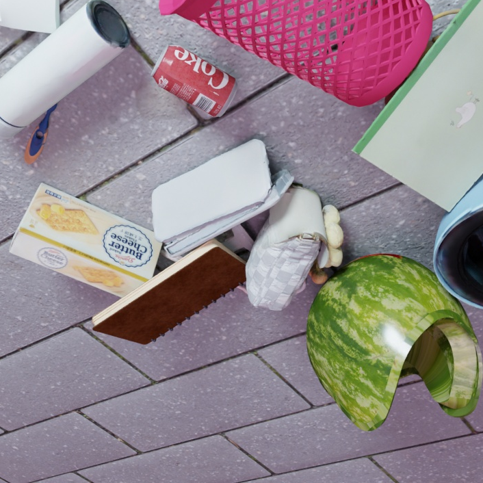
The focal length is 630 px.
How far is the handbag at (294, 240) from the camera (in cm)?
90.2
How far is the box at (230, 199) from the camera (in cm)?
86.2
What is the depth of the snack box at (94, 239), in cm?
95.0
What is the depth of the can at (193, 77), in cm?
75.8
